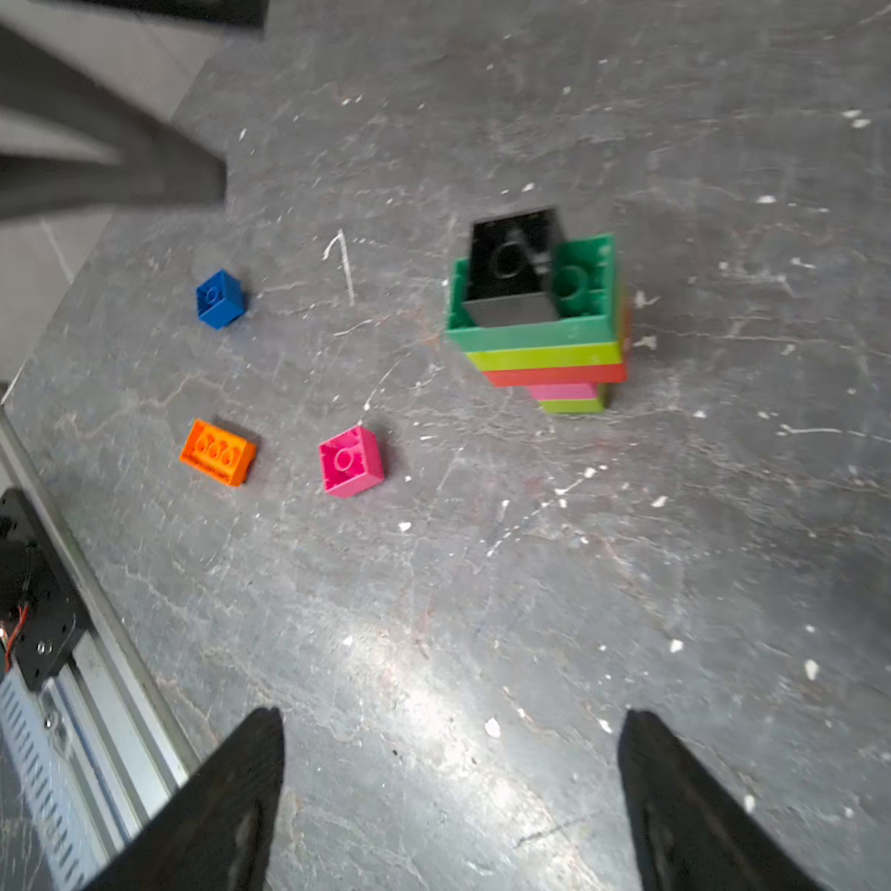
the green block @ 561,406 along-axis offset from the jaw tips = 7.4 inches.
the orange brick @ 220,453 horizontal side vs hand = Left.
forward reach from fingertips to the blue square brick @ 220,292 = 14.0 inches.
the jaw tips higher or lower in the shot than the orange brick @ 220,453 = Lower.
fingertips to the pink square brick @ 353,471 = 8.9 inches.
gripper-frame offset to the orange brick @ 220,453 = 7.1 inches left / 3.2 inches down / 10.5 inches forward.
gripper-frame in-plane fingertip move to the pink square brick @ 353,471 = 2.7 inches left / 2.4 inches down.
